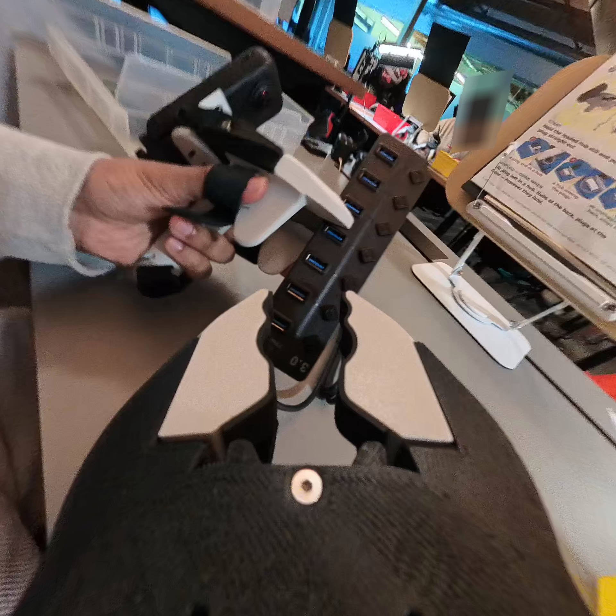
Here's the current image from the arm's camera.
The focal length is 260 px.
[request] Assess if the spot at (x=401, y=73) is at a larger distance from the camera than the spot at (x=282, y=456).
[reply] yes
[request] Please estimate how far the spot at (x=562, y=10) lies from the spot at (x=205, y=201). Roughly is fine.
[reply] 312 in
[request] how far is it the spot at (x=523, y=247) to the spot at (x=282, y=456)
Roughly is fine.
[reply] 15 in
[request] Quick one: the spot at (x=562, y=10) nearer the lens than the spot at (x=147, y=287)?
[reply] no
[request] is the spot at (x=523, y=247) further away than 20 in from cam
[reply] no
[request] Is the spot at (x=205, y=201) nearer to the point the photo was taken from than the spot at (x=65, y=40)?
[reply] yes
